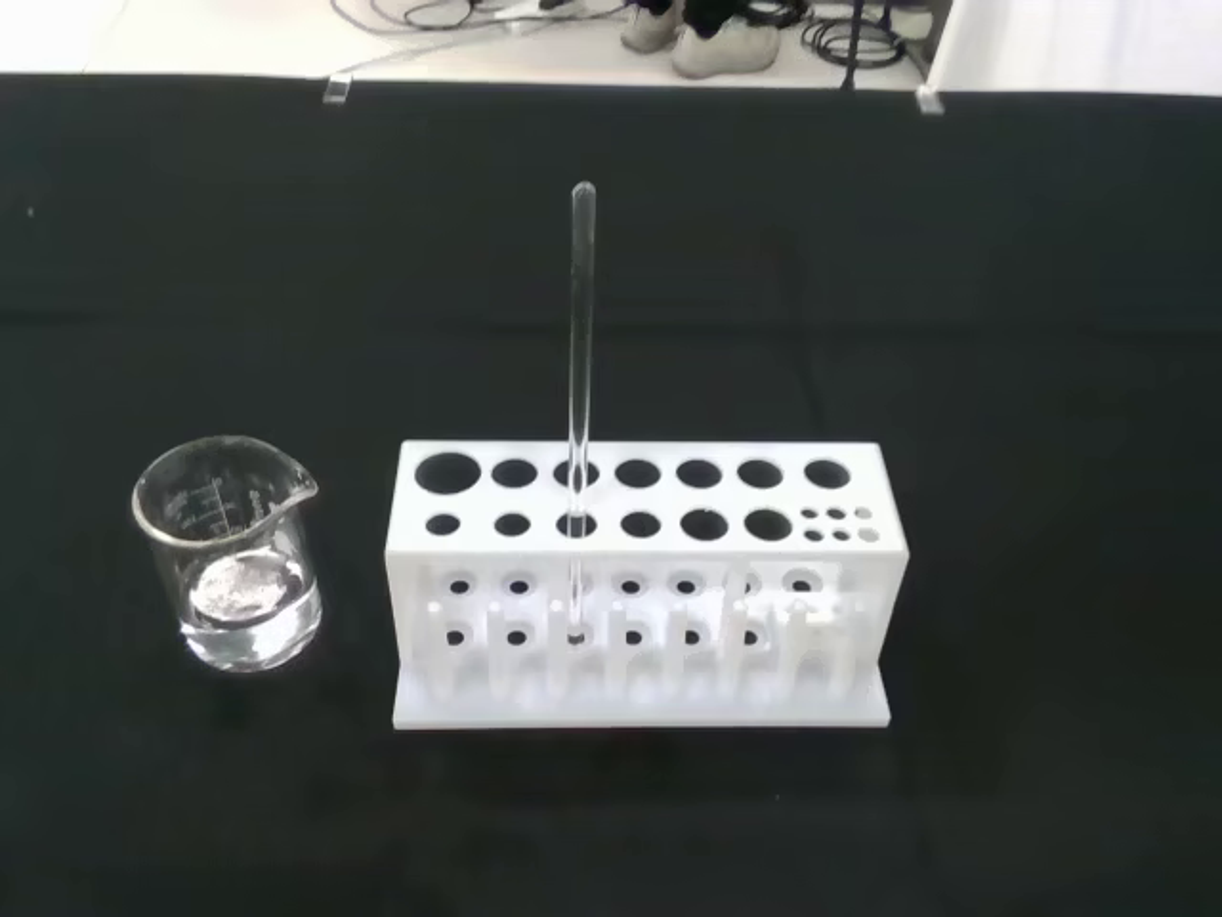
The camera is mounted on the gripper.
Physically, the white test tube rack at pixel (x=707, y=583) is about 22 centimeters in length.
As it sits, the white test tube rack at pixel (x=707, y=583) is 9 centimeters tall.
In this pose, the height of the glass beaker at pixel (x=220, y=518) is 10 centimeters.
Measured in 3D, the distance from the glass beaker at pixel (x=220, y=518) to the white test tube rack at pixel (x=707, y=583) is 23 centimeters.
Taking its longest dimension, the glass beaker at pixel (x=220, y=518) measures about 11 centimeters.
